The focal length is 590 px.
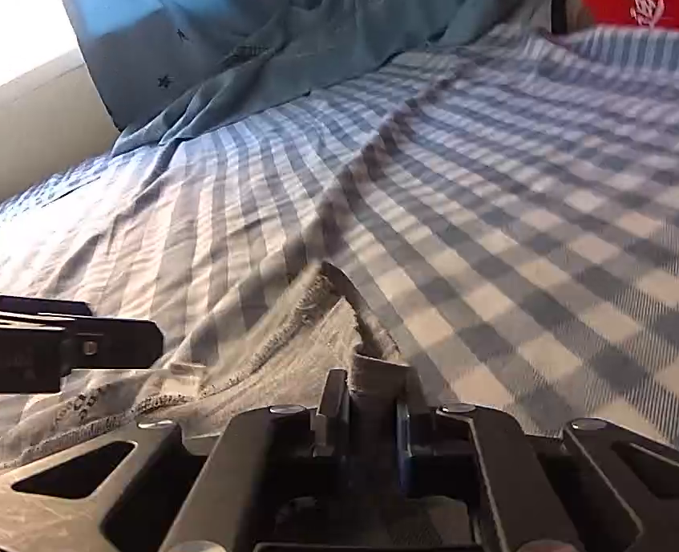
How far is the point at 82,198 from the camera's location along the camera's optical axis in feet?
3.103

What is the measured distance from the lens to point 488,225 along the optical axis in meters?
0.330

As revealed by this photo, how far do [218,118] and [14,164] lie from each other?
68.6cm

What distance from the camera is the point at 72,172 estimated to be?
1.306 m

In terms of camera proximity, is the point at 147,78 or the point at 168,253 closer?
the point at 168,253

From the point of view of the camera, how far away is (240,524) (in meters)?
0.064

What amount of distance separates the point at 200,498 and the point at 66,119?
151.9 cm

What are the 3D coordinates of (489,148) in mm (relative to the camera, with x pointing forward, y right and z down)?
(448, 116, -98)

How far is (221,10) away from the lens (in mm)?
1344

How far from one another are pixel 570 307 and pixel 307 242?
18.6 cm

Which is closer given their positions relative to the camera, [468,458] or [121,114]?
[468,458]

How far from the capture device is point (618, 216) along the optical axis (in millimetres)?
284

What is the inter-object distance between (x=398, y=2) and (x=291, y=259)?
0.956 m

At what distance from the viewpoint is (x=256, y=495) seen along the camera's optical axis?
7.1cm

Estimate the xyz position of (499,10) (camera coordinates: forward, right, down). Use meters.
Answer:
(0.901, 0.262, -0.438)

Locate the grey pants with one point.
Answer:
[287,352]

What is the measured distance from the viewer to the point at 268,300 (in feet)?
1.087

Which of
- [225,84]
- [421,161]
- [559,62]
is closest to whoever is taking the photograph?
[421,161]
